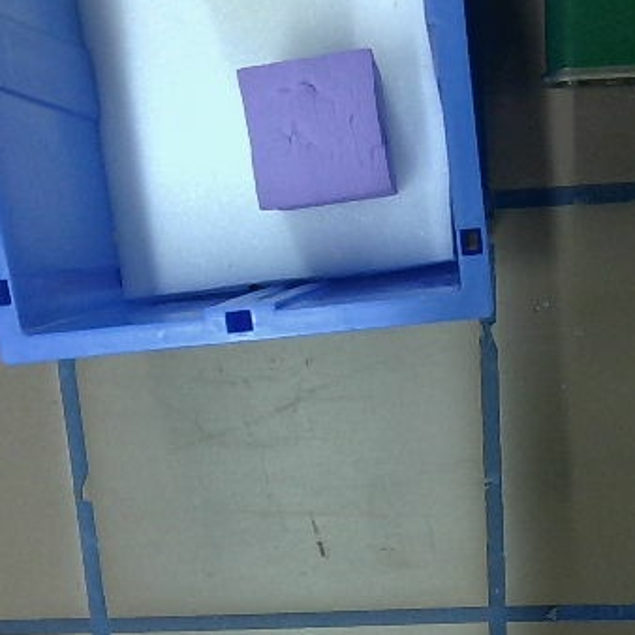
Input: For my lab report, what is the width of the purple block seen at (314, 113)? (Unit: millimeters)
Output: Probably around 57 millimeters.
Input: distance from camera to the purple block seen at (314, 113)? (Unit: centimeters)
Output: 37.1 centimeters from the camera.
